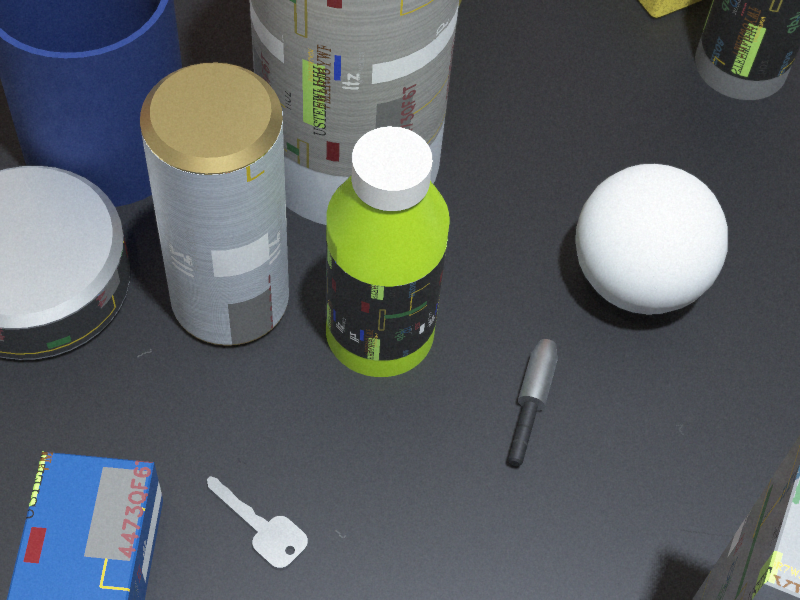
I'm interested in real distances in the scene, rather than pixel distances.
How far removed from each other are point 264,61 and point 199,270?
0.094 m

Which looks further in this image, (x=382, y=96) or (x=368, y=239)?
(x=382, y=96)

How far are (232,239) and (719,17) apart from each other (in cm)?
28.3

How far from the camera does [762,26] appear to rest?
66.8 centimetres

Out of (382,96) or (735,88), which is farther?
(735,88)

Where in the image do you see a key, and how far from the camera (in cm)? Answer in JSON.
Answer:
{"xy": [268, 533], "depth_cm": 57.4}

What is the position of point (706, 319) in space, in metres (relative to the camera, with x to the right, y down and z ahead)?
(0.140, 0.009, 0.642)

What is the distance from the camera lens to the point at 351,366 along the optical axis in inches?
24.30

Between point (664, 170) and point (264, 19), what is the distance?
0.183 metres

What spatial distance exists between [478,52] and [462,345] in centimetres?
17.4

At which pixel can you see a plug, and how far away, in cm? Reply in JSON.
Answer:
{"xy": [533, 395], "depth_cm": 60.4}

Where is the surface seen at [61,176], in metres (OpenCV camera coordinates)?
(-0.151, -0.055, 0.624)

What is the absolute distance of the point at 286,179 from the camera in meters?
0.645

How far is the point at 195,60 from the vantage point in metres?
0.709

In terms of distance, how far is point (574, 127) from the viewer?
27.47 inches

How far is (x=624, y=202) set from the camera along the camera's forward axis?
23.54 inches

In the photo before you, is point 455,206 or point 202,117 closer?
point 202,117

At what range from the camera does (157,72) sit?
0.605m

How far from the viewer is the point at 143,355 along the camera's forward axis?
2.028 feet
